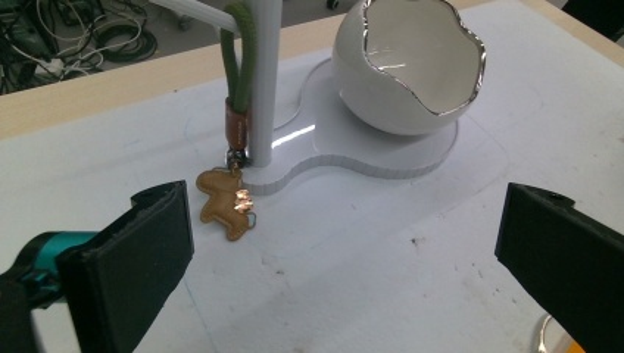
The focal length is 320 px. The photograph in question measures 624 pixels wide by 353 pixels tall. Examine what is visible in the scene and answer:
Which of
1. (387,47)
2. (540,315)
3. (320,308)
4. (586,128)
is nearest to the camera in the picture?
(320,308)

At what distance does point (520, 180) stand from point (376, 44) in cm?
20.0

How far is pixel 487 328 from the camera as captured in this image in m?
0.23

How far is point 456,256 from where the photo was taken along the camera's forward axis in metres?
0.27

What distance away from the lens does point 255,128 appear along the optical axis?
23.0 cm

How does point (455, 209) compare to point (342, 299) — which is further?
point (455, 209)

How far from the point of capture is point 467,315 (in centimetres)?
23.8

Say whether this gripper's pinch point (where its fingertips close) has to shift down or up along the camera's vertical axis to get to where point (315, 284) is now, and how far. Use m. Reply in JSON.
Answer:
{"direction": "down", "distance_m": 0.072}

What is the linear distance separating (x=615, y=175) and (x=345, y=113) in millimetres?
308

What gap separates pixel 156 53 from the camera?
1.26 metres

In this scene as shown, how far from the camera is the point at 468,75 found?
11.46 inches

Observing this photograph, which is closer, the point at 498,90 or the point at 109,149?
the point at 109,149

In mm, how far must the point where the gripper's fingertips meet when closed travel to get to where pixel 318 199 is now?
162

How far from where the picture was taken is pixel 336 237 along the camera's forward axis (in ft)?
0.85

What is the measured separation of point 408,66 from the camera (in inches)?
12.72

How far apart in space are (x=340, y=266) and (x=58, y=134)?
0.26 m

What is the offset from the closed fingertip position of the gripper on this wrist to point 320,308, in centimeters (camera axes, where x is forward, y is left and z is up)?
(11.3, 0.4, -8.6)

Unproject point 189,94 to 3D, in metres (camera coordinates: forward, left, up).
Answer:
(0.318, 0.123, 0.082)

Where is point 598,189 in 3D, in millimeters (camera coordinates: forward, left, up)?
(332, -300, -13)

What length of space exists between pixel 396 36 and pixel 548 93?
0.25 metres

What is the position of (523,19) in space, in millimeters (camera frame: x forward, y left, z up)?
(518, -345, 256)

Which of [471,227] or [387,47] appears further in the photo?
[387,47]

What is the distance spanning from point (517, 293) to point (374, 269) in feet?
0.39

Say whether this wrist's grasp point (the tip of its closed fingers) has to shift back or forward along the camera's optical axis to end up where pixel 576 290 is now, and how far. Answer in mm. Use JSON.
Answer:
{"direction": "back", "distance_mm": 43}

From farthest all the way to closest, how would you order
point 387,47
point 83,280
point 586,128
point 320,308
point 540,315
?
point 586,128
point 387,47
point 540,315
point 320,308
point 83,280

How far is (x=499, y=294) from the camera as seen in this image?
25.2 centimetres

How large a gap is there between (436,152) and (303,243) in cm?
15.8
